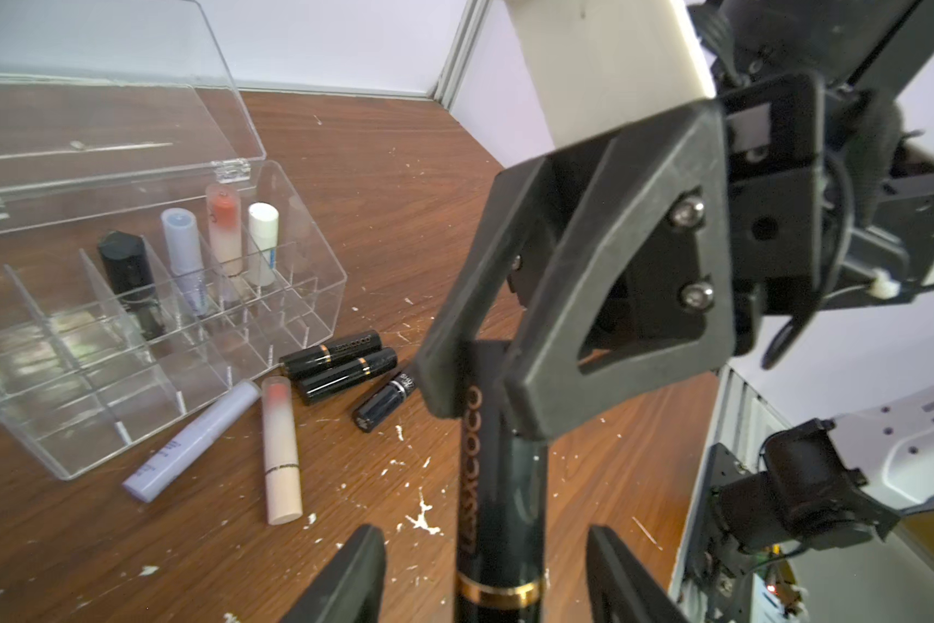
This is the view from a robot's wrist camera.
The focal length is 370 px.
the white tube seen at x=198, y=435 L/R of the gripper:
left
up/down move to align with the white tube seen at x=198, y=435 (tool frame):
down 0.071 m
